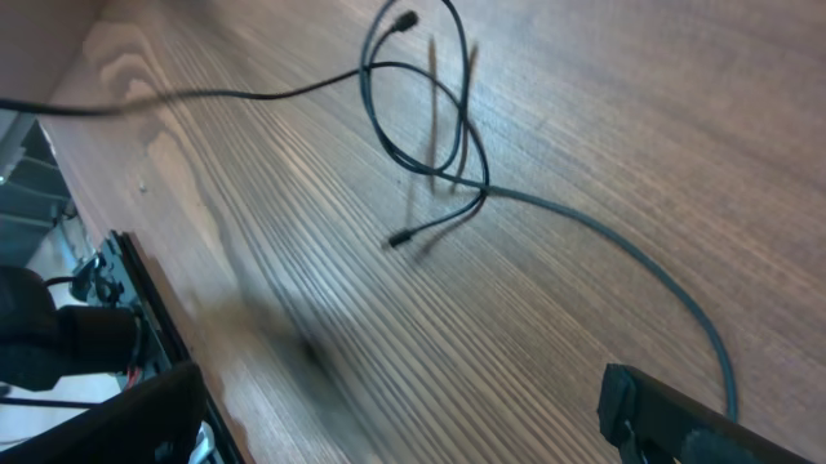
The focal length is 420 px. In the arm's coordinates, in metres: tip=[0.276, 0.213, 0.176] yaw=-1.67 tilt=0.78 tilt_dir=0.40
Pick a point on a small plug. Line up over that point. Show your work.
Small plug: at (408, 19)
Spot straight below the gripper: (539, 353)
Gap right in the picture ≈ -0.094 m
Gap up in the picture ≈ 0.280 m
Picture right, in the arm's axes = (cos(yaw), sin(yaw)) = (cos(-1.67), sin(-1.67)) = (-0.099, -0.995)
Picture up, in the arm's axes = (-sin(yaw), cos(yaw)) = (0.995, -0.099)
Move = gap right × picture right + gap up × picture up = -0.094 × (-0.099, -0.995) + 0.280 × (0.995, -0.099) = (0.288, 0.066) m
Goal = tip + move = (0.276, 0.213) + (0.288, 0.066) = (0.564, 0.279) m
Distance to move = √(0.288² + 0.066²) = 0.295 m
Already lined up (within 0.02 m)? 0.295 ≥ 0.02, so no
